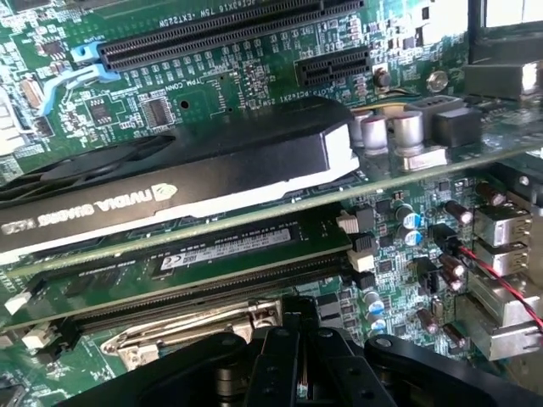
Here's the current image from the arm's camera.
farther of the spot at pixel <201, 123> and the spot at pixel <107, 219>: spot at pixel <201, 123>
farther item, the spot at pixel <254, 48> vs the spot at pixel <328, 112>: spot at pixel <254, 48>
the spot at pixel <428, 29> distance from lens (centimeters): 12.2
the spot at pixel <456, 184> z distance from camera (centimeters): 15.0
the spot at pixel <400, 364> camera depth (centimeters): 9.1
